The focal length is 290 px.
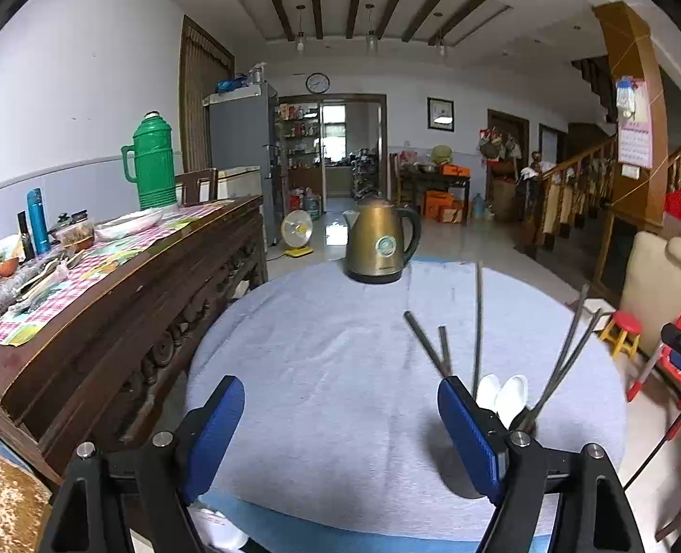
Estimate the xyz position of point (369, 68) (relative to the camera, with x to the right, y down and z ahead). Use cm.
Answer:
(45.1, -328.4, 370.4)

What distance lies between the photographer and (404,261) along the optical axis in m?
0.784

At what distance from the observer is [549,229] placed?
2.656 metres

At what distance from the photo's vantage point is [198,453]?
62 millimetres

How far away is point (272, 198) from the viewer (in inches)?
111.13

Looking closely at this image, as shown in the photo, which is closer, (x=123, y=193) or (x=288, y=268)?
(x=123, y=193)

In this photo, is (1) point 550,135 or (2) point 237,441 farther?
(1) point 550,135

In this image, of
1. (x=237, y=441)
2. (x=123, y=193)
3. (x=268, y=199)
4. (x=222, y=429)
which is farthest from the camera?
(x=268, y=199)

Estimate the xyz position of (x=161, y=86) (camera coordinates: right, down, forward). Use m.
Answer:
(-1.333, -1.484, 1.549)

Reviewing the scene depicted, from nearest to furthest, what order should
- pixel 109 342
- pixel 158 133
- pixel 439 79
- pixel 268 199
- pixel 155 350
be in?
pixel 109 342 → pixel 155 350 → pixel 158 133 → pixel 268 199 → pixel 439 79

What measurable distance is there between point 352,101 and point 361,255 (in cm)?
428.7

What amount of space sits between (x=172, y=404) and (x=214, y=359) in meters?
0.112

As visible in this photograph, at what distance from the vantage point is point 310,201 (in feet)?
13.611

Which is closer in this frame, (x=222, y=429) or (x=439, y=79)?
(x=222, y=429)

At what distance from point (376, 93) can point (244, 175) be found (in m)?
3.142

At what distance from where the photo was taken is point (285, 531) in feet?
0.661

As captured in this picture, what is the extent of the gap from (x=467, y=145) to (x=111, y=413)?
5219mm

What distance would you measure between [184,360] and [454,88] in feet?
16.894

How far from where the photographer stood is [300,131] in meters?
4.182

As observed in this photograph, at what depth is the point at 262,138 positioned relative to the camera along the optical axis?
8.450ft

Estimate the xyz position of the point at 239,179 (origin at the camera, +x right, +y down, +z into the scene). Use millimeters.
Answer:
(-691, -685, 1861)

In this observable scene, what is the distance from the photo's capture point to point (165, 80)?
1.586m

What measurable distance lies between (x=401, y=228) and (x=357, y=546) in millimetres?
680
